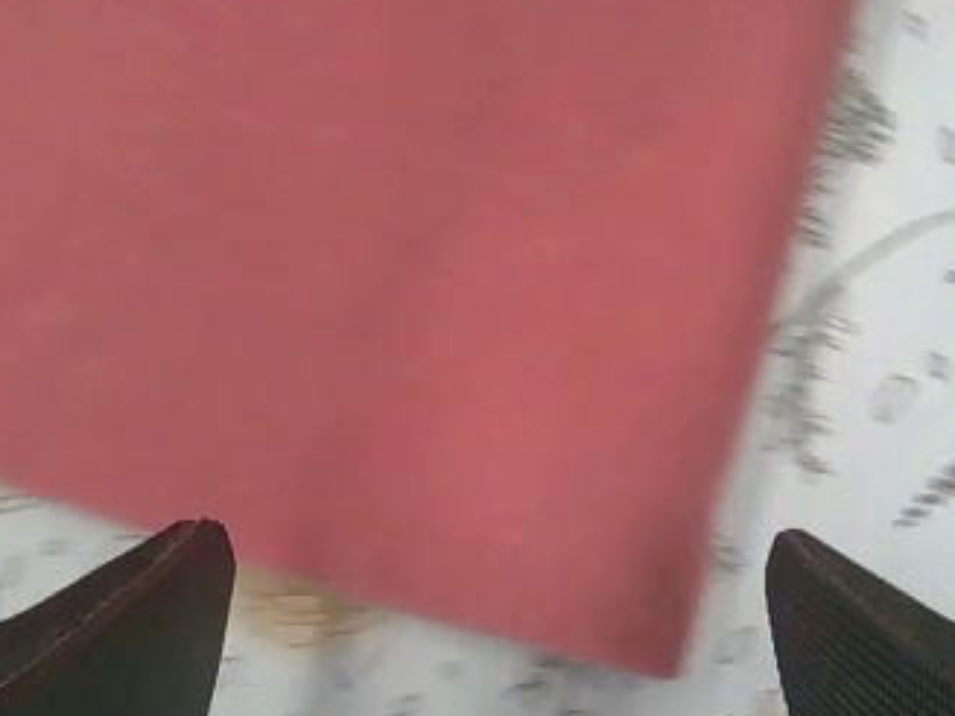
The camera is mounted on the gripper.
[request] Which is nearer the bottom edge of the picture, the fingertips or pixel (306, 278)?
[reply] the fingertips
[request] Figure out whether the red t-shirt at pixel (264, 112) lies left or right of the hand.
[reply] left
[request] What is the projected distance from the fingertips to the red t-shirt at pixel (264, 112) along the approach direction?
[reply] approximately 8.9 cm
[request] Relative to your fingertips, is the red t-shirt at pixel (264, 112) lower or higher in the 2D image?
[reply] higher
